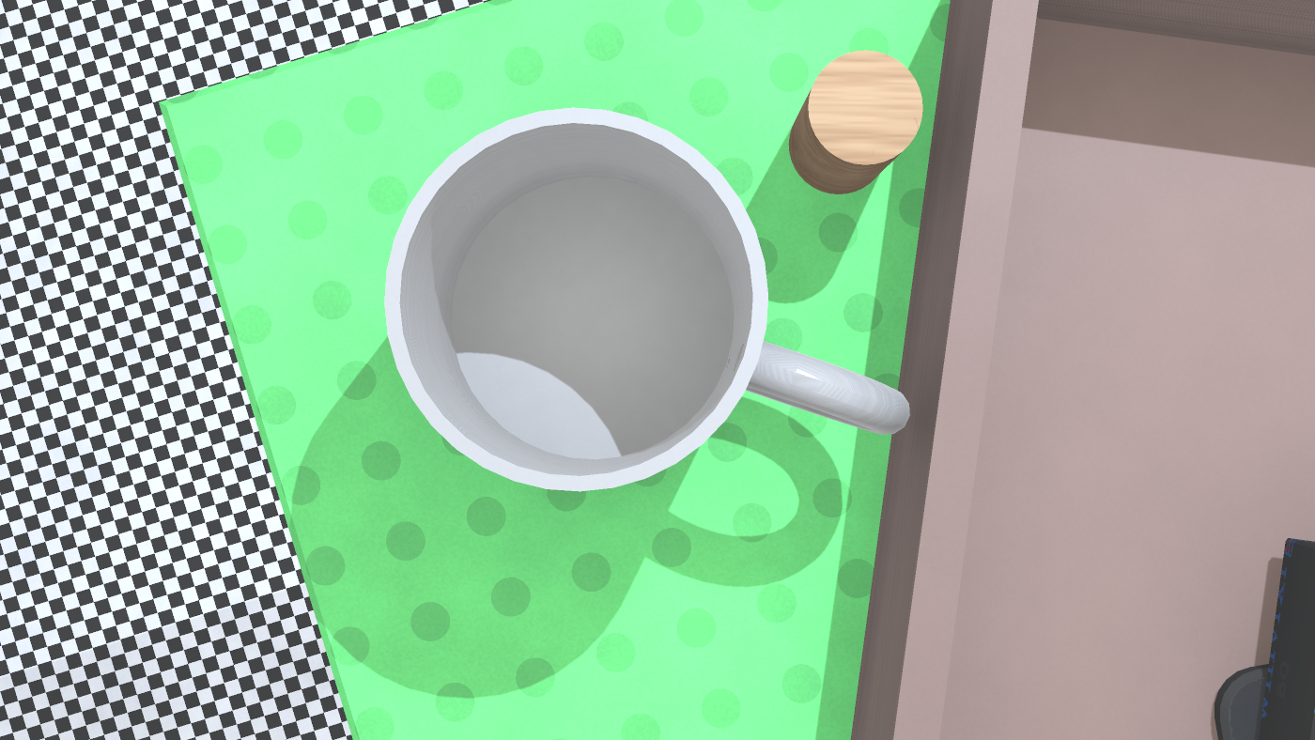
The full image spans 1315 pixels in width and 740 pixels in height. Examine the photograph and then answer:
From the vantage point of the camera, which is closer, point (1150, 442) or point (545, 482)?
point (545, 482)

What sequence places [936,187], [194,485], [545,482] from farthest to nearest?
1. [194,485]
2. [936,187]
3. [545,482]

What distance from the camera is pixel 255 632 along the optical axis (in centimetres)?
125.3

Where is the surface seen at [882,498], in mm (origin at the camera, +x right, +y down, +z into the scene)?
(55, 31, 496)

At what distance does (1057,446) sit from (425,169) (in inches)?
6.63

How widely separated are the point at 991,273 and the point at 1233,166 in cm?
10.6

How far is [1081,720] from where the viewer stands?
1.616 feet

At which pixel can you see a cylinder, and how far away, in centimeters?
[855, 121], 43.3 centimeters

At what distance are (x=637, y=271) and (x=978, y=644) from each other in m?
0.123

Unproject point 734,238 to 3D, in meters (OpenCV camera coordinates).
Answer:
(0.016, -0.027, 0.417)

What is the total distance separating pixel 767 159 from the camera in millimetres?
497

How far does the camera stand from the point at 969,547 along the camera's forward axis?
19.42 inches

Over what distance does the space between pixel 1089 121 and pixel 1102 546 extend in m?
0.104

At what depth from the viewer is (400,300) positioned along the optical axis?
39.5cm

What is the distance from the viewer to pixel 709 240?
493mm

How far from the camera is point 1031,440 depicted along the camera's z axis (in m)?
0.493

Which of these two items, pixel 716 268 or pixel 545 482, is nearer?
pixel 545 482

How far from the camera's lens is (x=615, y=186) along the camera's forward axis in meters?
0.493
